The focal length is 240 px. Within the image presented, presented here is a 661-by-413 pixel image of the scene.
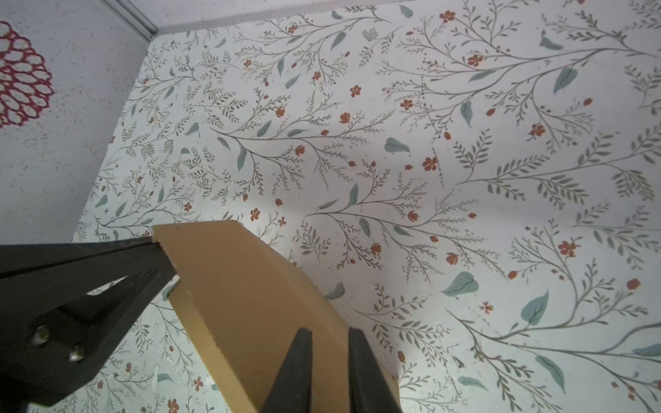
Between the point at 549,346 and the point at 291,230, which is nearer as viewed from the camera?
the point at 549,346

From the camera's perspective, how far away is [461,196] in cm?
26.4

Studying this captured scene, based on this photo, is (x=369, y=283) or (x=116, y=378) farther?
(x=116, y=378)

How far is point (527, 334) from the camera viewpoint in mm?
219

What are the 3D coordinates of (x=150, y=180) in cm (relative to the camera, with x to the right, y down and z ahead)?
(-31.7, -4.3, 42.8)

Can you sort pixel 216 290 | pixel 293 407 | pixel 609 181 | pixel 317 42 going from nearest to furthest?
1. pixel 293 407
2. pixel 216 290
3. pixel 609 181
4. pixel 317 42

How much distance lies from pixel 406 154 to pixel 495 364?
0.214m

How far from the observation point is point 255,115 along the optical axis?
1.269 ft

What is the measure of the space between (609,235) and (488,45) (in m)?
0.228

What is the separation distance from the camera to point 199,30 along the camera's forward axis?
0.493 meters

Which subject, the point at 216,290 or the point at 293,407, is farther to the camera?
the point at 216,290

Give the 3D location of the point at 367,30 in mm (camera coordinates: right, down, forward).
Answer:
(54, -241, 357)

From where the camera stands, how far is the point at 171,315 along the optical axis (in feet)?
1.140

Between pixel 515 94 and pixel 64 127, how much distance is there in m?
0.768

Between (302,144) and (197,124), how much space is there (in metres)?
0.214

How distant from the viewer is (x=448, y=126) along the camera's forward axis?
11.28 inches

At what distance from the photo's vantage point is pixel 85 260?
0.376 ft

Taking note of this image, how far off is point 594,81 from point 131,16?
2.673ft

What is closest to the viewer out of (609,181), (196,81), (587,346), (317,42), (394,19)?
(587,346)

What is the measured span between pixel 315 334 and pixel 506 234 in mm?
223

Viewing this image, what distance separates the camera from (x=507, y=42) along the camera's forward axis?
0.944ft

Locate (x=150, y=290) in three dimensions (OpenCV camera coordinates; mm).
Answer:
(-108, 47, 146)

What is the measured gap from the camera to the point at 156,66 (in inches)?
20.04
